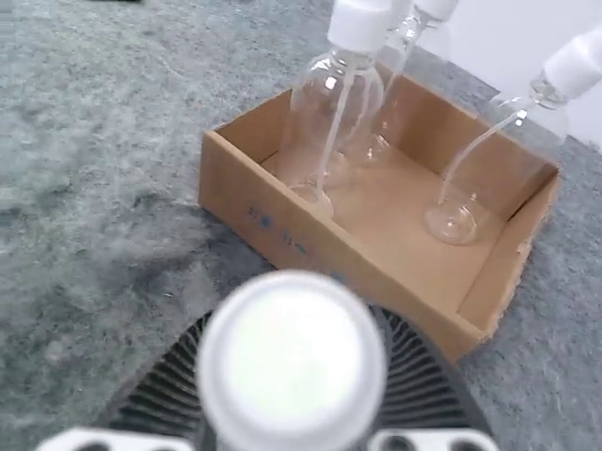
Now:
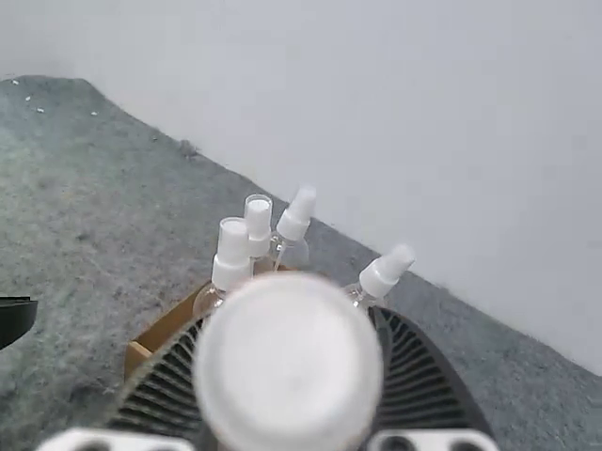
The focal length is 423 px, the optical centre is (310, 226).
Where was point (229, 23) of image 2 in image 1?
out of view
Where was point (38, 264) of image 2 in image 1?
[95, 54]
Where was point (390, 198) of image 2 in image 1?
[542, 14]
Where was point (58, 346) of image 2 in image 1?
[121, 145]
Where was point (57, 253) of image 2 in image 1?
[118, 45]
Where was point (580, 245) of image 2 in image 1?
out of view
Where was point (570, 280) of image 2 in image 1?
out of view
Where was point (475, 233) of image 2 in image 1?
out of view
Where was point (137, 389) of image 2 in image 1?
on the gripper
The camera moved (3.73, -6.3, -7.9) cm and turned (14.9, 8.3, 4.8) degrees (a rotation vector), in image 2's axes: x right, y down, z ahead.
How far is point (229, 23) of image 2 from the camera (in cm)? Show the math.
Match in image 1: out of view, so can't triangulate
Estimated depth ≈ 54.5 cm
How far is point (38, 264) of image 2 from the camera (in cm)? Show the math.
Match in image 1: (95, 54)
Lens distortion: small
Without the rotation = (95, 54) rotated by (-14.9, -8.3, -4.8) degrees = (19, 184)
Parallax in y = 184 − 264 = -80 px
Pixels from centre = 184 − 226 = -42 px
Depth = (focal length × move down − pixels from centre × move ahead) ÷ parallax = (423 × (-6.3) − (-42) × (-7.9)) ÷ (-80) = (-2664.9 − 331.8) ÷ (-80) = -2996.7 ÷ (-80) = 37.5 cm
